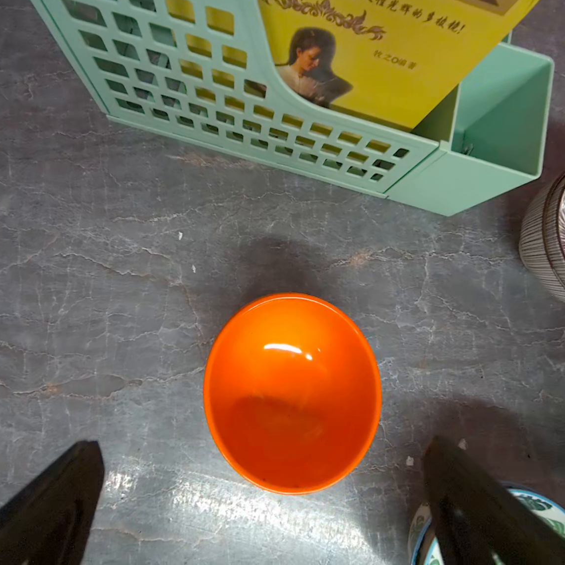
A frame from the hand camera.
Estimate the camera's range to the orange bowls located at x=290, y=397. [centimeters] About 24.9cm.
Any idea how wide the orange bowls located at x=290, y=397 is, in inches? roughly 4.4in
